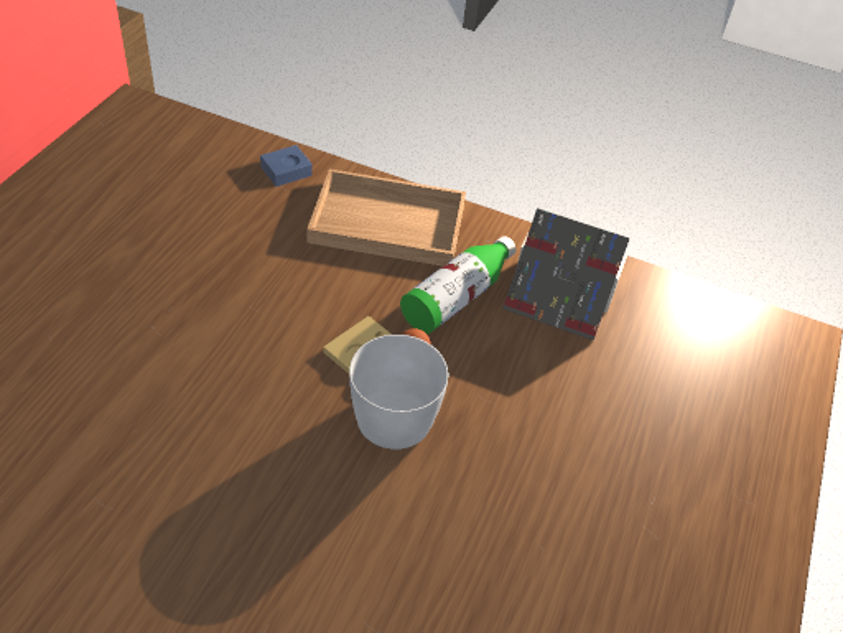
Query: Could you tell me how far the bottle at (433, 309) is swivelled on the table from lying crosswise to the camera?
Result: About 48 deg
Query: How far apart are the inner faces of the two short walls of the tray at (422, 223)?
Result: About 196 mm
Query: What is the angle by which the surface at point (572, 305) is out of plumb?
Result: About 41 deg
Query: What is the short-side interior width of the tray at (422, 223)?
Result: About 126 mm
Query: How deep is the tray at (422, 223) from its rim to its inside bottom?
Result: About 21 mm
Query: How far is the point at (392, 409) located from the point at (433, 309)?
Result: About 141 mm
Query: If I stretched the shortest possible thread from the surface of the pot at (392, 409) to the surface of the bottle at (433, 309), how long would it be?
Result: About 80 mm
